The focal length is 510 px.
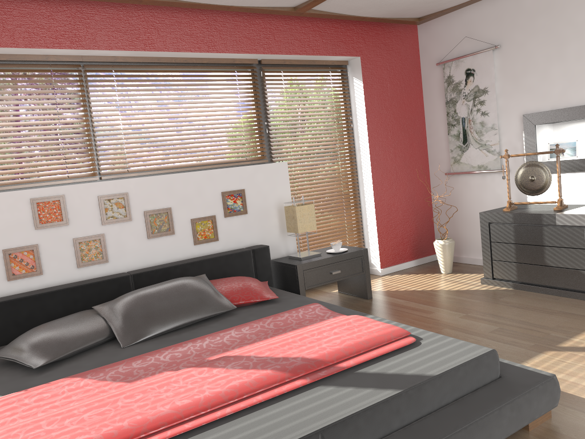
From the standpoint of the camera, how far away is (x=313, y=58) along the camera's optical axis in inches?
180

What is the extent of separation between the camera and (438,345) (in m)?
2.23

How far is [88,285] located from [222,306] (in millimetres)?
902

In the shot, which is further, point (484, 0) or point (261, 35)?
point (484, 0)

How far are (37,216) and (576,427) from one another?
123 inches

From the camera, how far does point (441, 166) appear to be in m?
5.16

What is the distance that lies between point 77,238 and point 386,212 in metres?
2.87

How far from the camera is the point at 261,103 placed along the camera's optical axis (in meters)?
4.44

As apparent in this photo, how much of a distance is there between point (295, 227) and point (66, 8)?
2208mm

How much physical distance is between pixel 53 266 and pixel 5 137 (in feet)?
3.12

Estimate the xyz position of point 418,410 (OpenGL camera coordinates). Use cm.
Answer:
(46, -71, -187)

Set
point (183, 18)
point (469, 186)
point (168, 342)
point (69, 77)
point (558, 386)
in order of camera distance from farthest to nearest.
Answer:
point (469, 186)
point (183, 18)
point (69, 77)
point (168, 342)
point (558, 386)

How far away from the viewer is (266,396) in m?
1.87

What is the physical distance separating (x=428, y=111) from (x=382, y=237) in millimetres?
1397

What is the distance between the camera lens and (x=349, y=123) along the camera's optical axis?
4942 millimetres

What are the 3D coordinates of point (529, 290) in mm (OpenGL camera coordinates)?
(1822, -542, -3888)

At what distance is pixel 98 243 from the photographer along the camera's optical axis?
344 centimetres

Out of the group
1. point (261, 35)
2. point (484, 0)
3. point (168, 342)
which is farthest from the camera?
point (484, 0)

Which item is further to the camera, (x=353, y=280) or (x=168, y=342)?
(x=353, y=280)

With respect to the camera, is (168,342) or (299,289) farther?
(299,289)

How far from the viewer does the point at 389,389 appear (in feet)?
6.11

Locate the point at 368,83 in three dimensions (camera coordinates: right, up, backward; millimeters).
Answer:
(720, 1290, -4818)

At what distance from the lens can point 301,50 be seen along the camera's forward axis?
4.40 m
